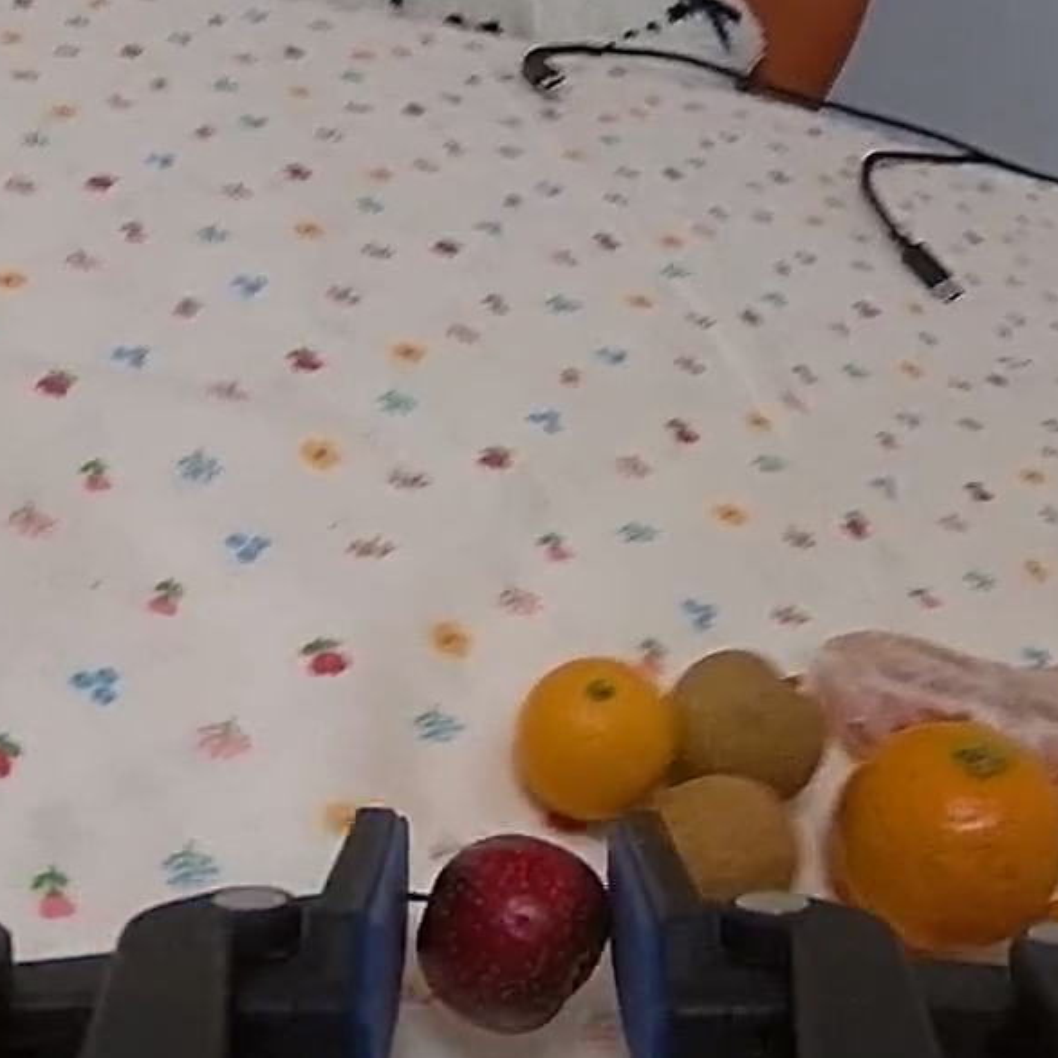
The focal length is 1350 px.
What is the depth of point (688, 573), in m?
0.267
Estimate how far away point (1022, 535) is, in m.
0.327
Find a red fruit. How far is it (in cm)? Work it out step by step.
Location: (513, 928)
Edge pixels: (471, 1020), (550, 845)
Apparent size = √((550 − 471)² + (1020 − 845)²) = 192 px
Actual size ≈ 2.2 cm
Distance = focal length × actual size / apparent size = 1350 × 2.2 / 192 = 15.5 cm
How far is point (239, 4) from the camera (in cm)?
42.4
